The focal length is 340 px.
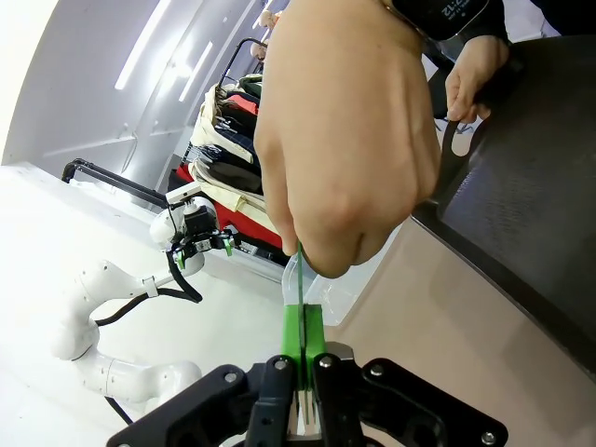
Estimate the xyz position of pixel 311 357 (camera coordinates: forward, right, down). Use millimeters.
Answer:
(117, 5, 46)

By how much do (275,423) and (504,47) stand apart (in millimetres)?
449

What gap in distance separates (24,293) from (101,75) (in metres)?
1.77

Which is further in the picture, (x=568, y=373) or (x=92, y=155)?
(x=92, y=155)

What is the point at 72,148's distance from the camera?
91.02 inches

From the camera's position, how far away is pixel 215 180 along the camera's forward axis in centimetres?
175.1

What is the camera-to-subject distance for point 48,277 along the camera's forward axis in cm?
160.7

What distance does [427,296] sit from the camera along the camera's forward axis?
1.407 ft

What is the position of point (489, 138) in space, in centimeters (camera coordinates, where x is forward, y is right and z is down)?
(34.3, 22.5, -11.0)

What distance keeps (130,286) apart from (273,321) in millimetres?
1203

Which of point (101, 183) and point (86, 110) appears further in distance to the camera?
point (86, 110)

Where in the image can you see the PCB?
(300, 287)

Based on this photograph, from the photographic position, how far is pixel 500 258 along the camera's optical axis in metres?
0.28

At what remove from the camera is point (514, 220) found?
275mm

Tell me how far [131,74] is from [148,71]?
39.3 cm

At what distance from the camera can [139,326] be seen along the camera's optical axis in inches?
69.38

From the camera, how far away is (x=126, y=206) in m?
1.93

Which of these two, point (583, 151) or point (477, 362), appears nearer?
point (583, 151)
